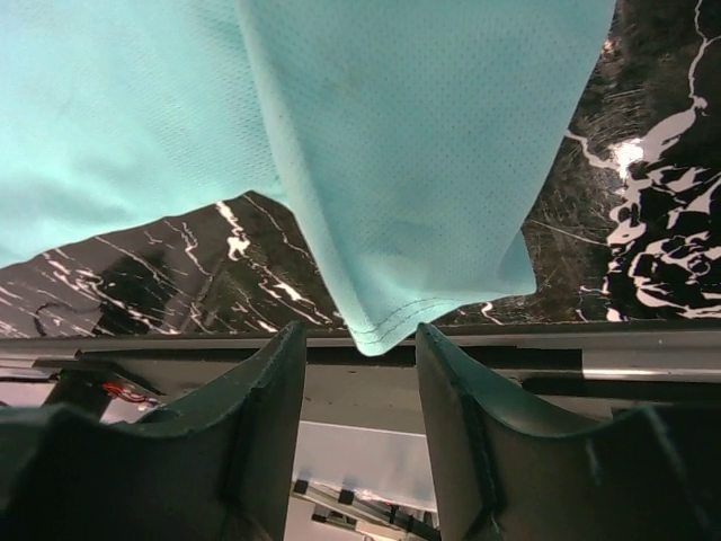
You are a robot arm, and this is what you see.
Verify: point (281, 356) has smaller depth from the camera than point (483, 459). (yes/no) No
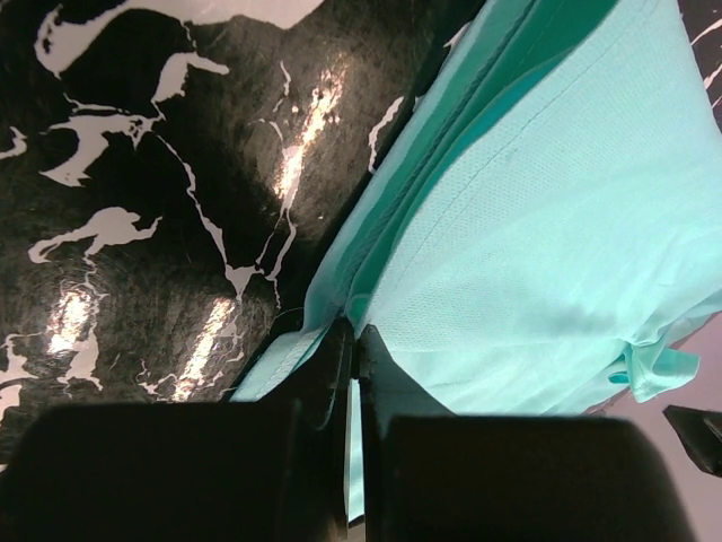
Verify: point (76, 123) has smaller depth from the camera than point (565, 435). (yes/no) No
